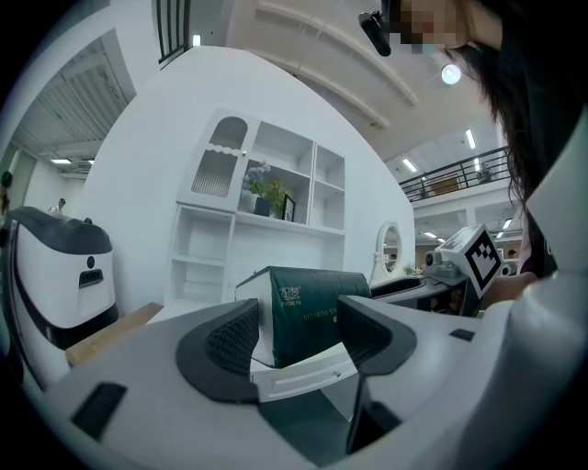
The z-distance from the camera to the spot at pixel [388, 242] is one thousand five hundred seventy-six millimetres.
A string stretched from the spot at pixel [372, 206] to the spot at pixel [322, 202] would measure seven hundred forty-seven millimetres.
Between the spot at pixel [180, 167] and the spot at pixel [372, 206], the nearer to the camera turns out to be the spot at pixel [180, 167].
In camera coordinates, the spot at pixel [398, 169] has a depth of five thousand fifty-two millimetres.
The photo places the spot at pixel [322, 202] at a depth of one thousand one hundred fifty-six millimetres.
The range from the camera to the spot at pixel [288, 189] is one thousand twenty-nine millimetres.
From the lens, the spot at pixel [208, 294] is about seven hundred forty millimetres away.
